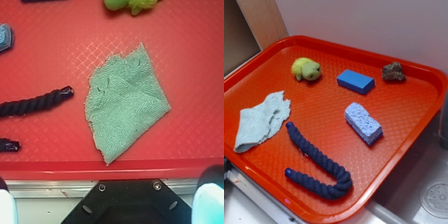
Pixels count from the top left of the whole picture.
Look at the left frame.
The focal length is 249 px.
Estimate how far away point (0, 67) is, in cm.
29.9
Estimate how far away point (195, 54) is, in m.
0.292
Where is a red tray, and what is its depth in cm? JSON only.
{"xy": [213, 6], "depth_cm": 29.7}
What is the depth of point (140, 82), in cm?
28.4
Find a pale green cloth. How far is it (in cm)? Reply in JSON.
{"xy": [123, 100], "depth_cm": 28.1}
